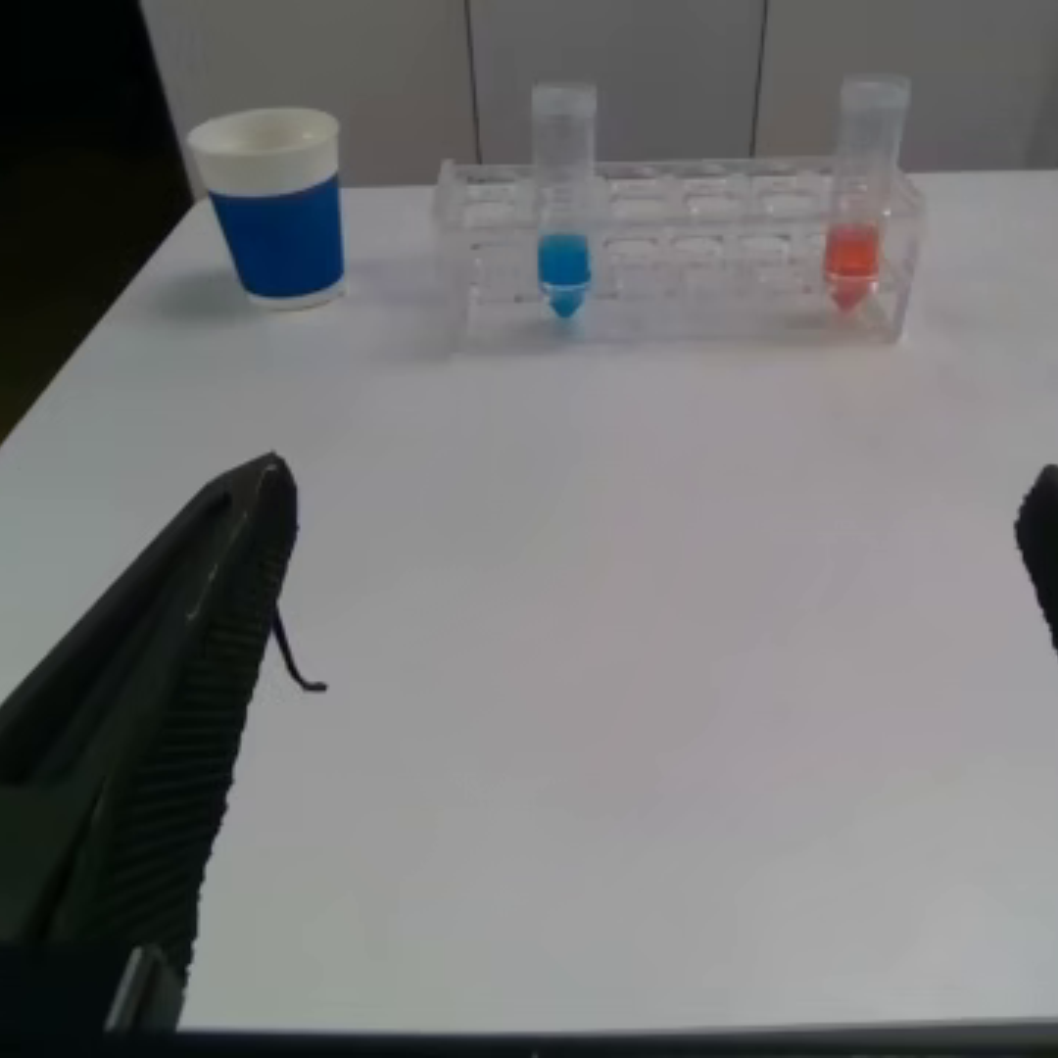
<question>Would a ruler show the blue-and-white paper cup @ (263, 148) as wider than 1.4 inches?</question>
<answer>Yep.</answer>
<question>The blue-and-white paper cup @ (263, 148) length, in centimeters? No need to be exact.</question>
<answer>11 centimeters.</answer>
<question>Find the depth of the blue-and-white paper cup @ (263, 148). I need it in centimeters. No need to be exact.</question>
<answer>52 centimeters.</answer>
